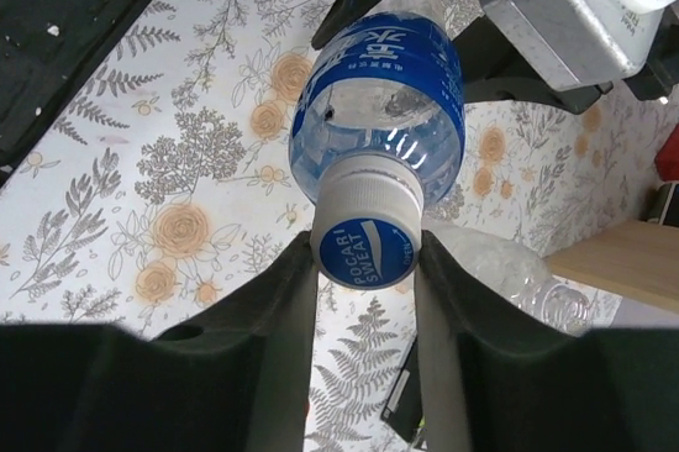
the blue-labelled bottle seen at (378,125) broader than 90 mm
No
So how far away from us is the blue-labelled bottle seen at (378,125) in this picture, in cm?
15.1 cm
